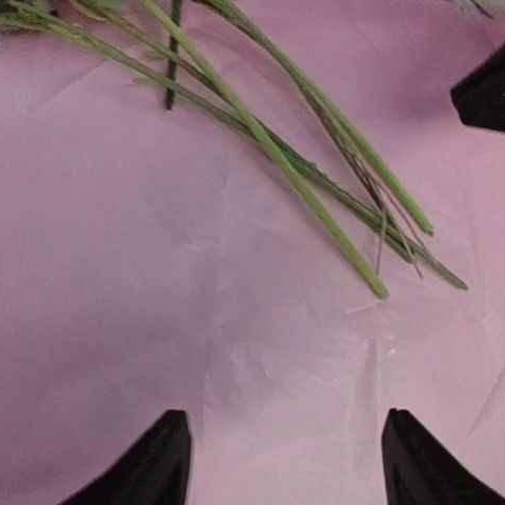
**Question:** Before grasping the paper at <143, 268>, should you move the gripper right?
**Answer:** no

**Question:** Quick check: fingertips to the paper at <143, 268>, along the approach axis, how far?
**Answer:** Looks like 91mm.

